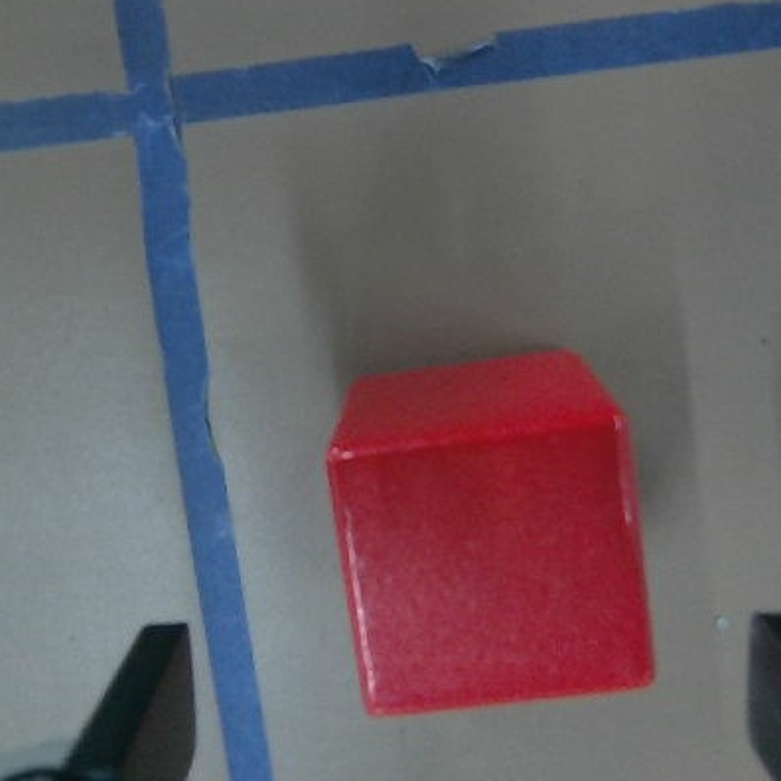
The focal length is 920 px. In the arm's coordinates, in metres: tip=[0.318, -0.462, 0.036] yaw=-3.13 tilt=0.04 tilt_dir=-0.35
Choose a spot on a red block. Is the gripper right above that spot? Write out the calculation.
Red block: at (486, 494)
Spot straight below the gripper: (464, 637)
Gap right in the picture ≈ 0.004 m
Gap up in the picture ≈ 0.028 m
Picture right, in the arm's axes = (cos(yaw), sin(yaw)) = (cos(-3.13), sin(-3.13)) = (-1.000, -0.012)
Picture up, in the arm's axes = (-sin(yaw), cos(yaw)) = (0.012, -1.000)
Move = gap right × picture right + gap up × picture up = 0.004 × (-1.000, -0.012) + 0.028 × (0.012, -1.000) = (-0.004, -0.028) m
Goal = tip + move = (0.318, -0.462) + (-0.004, -0.028) = (0.314, -0.490) m
Length of the move = √((-0.004)² + (-0.028)²) = 0.028 m
Lined up (within 0.02 m)? 0.028 ≥ 0.02, so no
